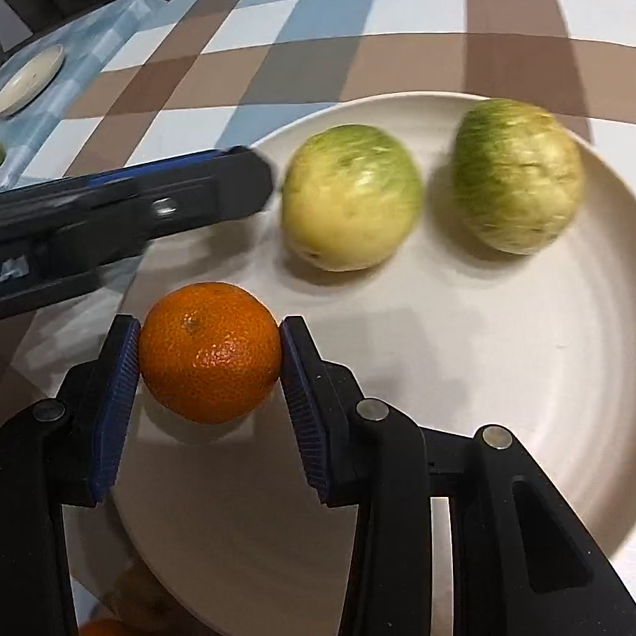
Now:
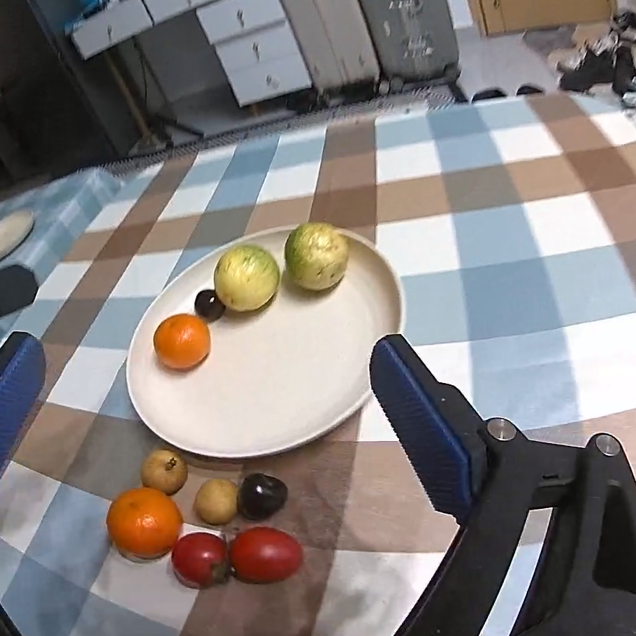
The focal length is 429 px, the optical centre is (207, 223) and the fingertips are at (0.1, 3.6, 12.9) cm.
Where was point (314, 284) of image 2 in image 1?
[509, 241]
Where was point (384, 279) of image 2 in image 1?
[632, 249]
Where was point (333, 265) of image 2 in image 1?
[564, 214]
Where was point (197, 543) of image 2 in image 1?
out of view
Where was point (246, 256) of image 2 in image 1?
[347, 154]
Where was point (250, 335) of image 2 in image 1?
[348, 323]
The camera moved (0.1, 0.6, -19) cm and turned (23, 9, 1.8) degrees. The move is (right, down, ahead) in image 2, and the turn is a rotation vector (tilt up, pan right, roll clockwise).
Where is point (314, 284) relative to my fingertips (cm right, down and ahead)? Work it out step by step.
In image 1: (509, 241)
Lens distortion: too large to triangulate
Estimated depth ≈ 30.4 cm
Right of the camera ≈ 7.9 cm
Down from the camera ≈ 4.4 cm
From the fingertips = (right, down, depth) - fingertips = (7.9, 4.4, 30.4) - (0.1, 3.6, 12.9) = (7.8, 0.8, 17.5) cm
Between the fingers? no
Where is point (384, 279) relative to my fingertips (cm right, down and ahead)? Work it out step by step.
In image 1: (632, 249)
Lens distortion: too large to triangulate
Estimated depth ≈ 28.2 cm
Right of the camera ≈ 12.4 cm
Down from the camera ≈ 4.0 cm
From the fingertips = (right, down, depth) - fingertips = (12.4, 4.0, 28.2) - (0.1, 3.6, 12.9) = (12.3, 0.4, 15.3) cm
Between the fingers? no
